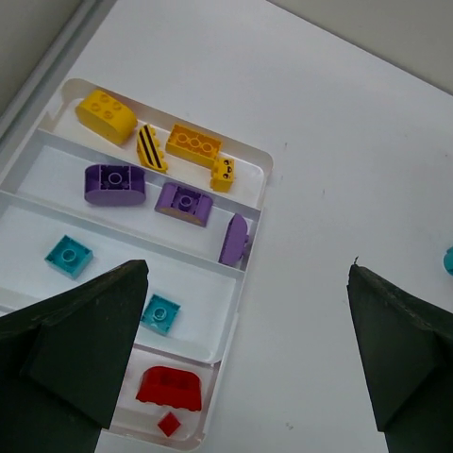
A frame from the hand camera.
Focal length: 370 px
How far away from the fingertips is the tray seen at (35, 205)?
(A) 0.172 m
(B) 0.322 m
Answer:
(B)
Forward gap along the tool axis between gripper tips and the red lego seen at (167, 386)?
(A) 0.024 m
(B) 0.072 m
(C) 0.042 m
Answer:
(A)
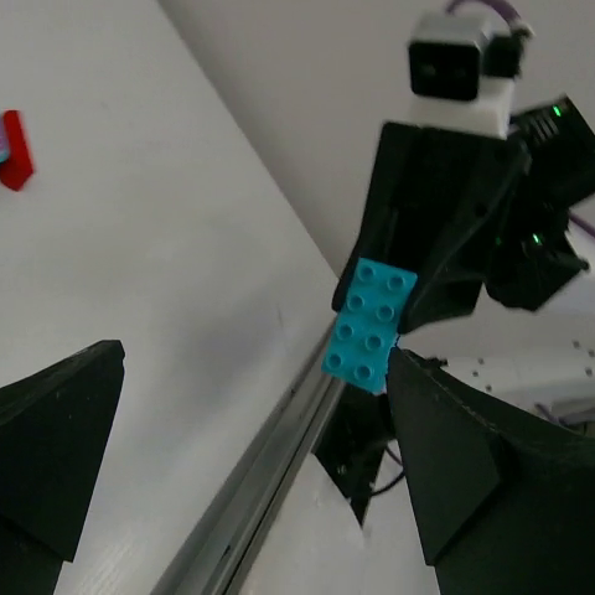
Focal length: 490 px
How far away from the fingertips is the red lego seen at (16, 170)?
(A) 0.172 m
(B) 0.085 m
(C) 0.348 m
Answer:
(C)
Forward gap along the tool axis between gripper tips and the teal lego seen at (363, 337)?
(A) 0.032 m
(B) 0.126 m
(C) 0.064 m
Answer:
(C)
